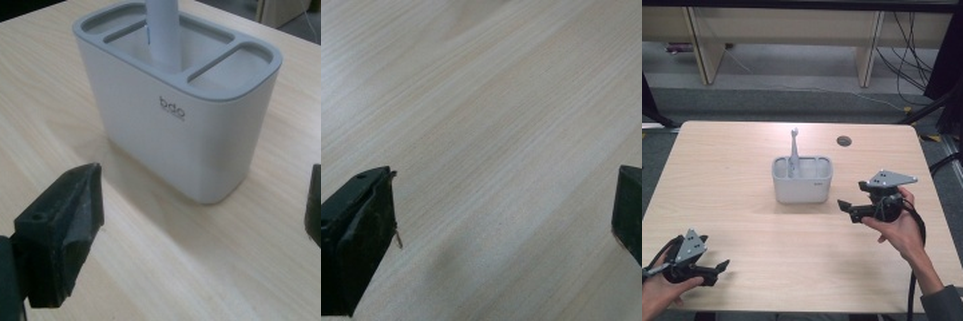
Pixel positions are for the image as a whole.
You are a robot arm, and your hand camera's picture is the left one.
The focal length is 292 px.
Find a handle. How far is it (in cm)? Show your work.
Position in the image: (162, 31)
Endpoints: (147, 36), (179, 34)
Apparent size = √((179 - 147)² + (36 - 34)²) = 32 px
True size ≈ 2.3 cm
Distance = focal length · true size / apparent size = 292 · 2.3 / 32 = 21.0 cm
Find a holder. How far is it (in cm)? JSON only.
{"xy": [182, 100], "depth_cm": 16.4}
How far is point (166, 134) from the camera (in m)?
0.200
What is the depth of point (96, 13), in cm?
22.6
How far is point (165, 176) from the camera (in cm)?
24.6
